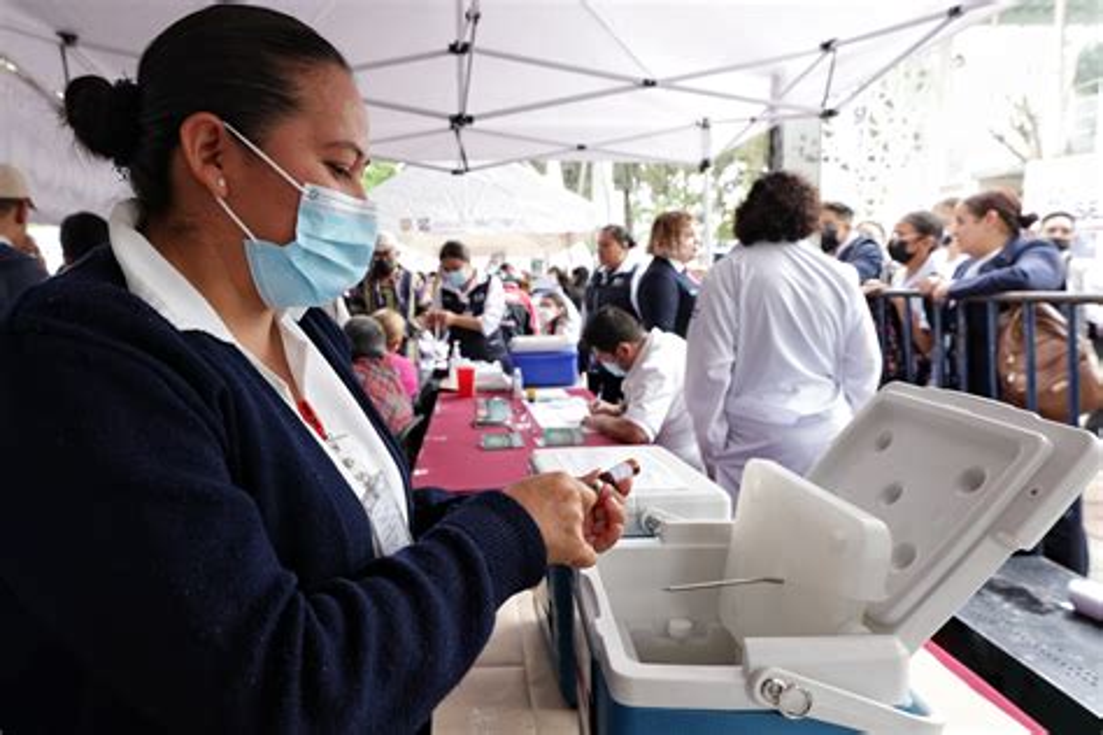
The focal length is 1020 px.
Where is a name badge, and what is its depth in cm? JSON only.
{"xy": [375, 503], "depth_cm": 98.8}
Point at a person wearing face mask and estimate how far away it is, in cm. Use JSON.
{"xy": [999, 275], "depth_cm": 268.6}
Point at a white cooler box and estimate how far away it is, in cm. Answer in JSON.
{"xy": [643, 501], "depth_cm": 142.0}
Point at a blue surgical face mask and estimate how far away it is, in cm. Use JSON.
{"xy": [312, 245], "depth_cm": 101.2}
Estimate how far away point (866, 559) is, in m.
0.955
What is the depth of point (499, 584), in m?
0.883
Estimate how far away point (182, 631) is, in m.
0.760
